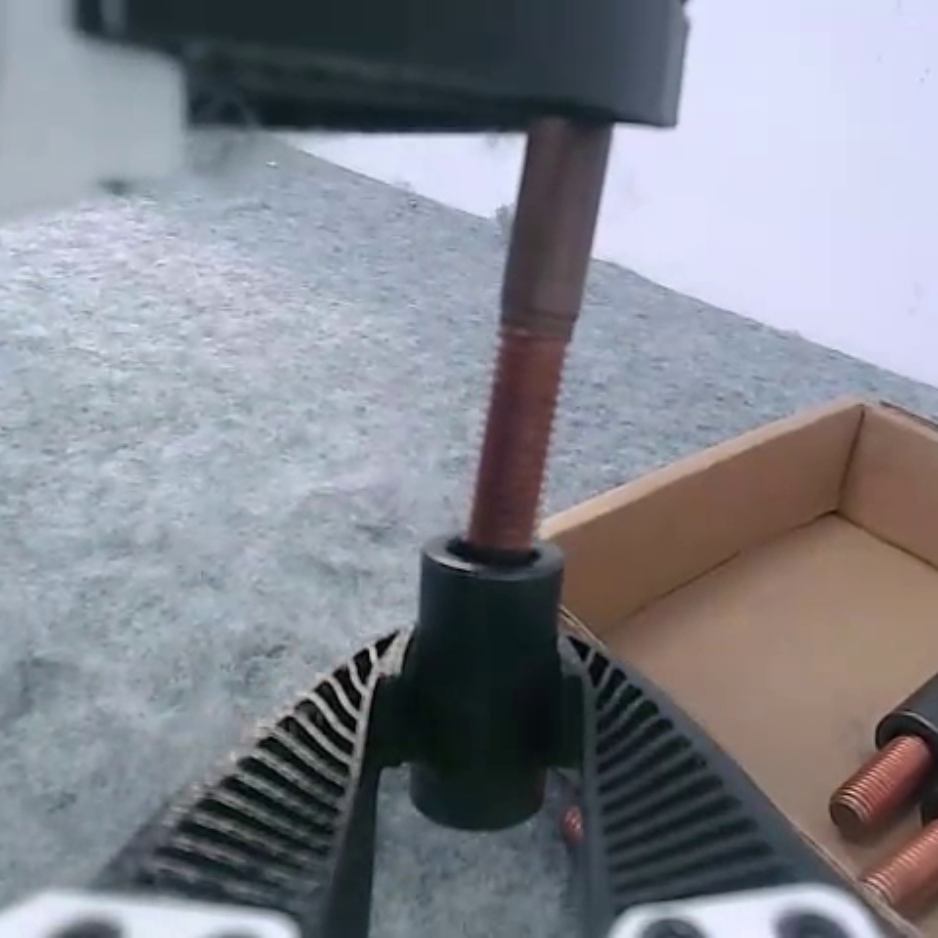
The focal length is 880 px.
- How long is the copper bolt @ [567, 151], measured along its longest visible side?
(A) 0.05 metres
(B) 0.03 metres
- (A)
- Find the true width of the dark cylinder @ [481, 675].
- 0.02 metres
